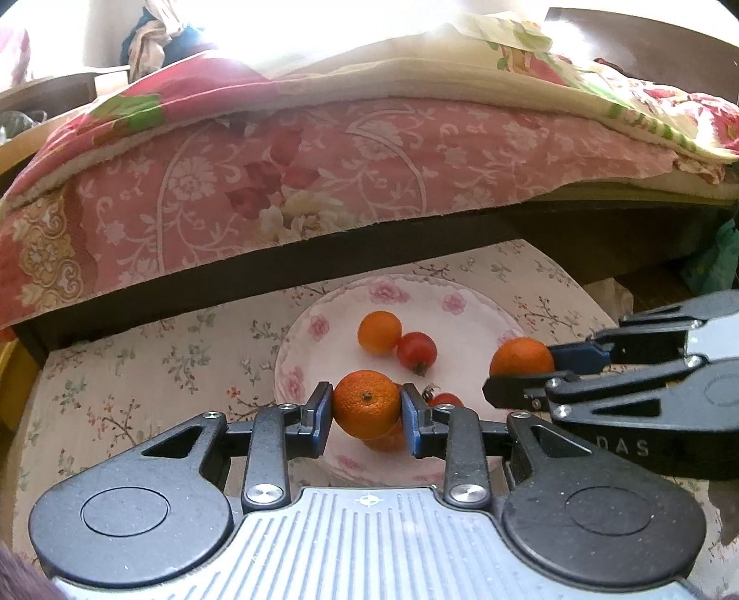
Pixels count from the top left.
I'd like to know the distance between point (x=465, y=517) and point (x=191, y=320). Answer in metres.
0.258
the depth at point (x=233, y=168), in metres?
0.218
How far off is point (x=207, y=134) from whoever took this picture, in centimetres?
20.3
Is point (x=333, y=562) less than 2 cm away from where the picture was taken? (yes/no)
no
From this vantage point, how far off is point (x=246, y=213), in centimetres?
23.4
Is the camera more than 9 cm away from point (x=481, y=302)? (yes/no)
yes
